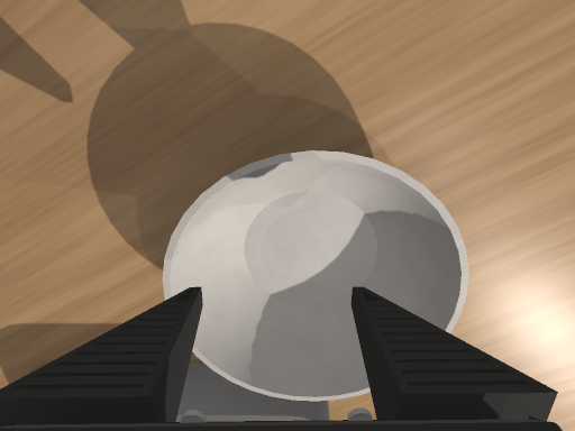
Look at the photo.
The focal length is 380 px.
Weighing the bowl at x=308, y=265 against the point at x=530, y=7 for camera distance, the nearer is the point at x=530, y=7.
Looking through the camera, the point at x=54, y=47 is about 15.9 cm away.
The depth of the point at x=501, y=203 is 18.6 cm.
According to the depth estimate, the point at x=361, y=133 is 17.2 cm from the camera.
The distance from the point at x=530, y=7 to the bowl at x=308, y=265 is 14.7 cm.
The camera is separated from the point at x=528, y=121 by 16.9 cm.
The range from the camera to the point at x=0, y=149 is 17.9 cm.
